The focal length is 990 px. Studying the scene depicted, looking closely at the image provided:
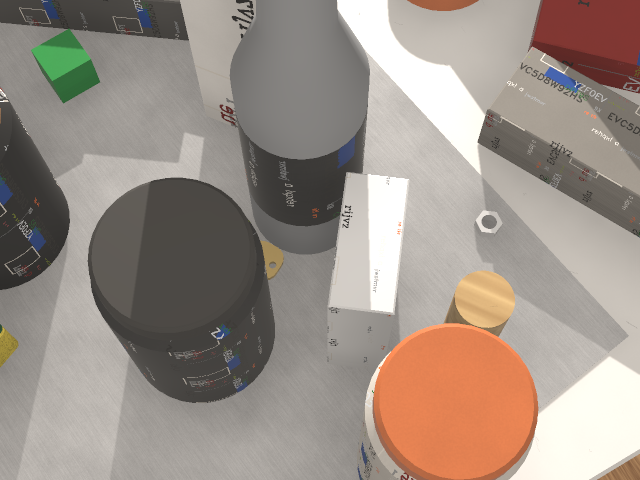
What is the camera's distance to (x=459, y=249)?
21.22 inches

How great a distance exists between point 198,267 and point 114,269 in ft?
0.113

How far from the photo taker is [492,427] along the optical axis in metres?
0.365

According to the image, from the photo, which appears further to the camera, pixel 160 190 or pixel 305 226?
pixel 305 226

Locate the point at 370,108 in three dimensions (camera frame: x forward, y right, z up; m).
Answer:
(0.572, 0.029, 0.076)

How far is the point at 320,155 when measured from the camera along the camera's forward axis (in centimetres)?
43.1

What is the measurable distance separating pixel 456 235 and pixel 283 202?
0.114 m

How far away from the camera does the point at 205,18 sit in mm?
472

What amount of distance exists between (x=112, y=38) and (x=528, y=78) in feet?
0.808

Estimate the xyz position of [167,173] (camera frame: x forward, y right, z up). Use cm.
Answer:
(55.7, -8.6, 3.8)

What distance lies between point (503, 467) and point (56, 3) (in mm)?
374

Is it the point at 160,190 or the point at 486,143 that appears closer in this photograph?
the point at 160,190

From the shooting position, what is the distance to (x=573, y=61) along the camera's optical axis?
565 mm

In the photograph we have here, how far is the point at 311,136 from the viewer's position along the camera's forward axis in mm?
413

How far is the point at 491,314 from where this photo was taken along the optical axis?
1.447 ft

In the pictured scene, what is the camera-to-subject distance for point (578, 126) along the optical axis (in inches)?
20.62

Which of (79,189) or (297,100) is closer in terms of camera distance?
(297,100)
